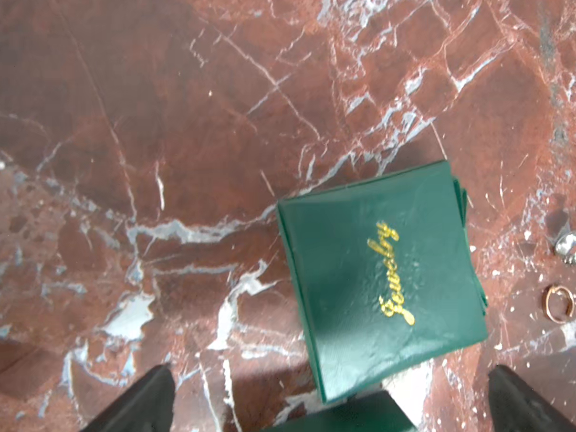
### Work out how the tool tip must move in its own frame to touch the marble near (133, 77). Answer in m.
Shift 0.091m to the left, 0.069m up and 0.092m forward.

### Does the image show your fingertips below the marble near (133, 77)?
Yes.

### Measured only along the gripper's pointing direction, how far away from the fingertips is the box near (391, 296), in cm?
5.0cm more.

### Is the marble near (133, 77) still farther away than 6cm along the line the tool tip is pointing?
yes

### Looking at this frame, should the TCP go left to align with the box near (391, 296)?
no

